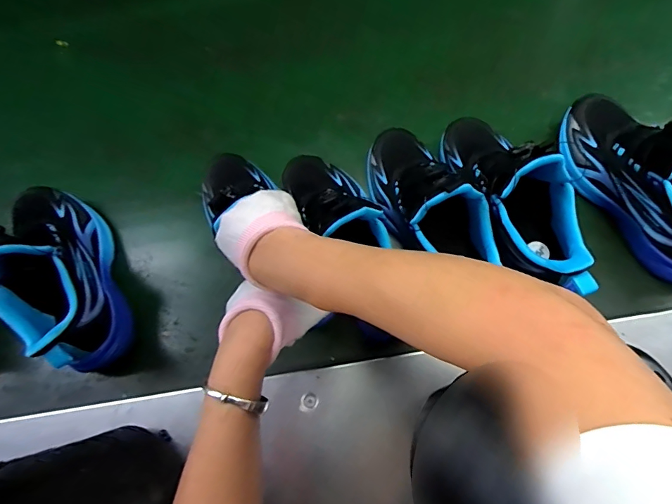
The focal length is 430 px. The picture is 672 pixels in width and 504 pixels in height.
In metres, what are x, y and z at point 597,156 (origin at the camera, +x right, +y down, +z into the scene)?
(0.307, -0.112, 0.475)

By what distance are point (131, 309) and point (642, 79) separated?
2.405ft

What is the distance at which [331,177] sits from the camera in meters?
0.522

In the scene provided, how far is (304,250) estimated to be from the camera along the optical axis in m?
0.336

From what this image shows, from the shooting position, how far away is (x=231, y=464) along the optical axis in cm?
34.5

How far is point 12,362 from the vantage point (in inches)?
23.38

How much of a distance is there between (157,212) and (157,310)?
0.476ft

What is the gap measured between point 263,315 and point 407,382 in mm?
191

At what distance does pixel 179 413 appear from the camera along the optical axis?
19.95 inches

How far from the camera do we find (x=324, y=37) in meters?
0.671

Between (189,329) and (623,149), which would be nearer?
(623,149)

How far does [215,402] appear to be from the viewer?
1.170ft

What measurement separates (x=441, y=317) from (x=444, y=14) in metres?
0.580

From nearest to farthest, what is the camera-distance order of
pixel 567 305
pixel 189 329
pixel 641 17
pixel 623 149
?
pixel 567 305 < pixel 623 149 < pixel 189 329 < pixel 641 17

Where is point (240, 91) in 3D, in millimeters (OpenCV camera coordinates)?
(-149, -254, 693)

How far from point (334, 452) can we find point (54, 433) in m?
0.316

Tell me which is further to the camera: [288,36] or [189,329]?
[288,36]

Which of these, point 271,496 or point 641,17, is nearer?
point 271,496

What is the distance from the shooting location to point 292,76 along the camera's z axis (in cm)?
67.1

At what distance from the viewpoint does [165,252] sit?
0.594 metres

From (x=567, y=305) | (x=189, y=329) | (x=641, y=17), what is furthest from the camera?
(x=641, y=17)

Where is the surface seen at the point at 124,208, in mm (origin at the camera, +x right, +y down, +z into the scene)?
(-303, -63, 652)

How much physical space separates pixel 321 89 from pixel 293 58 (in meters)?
0.077
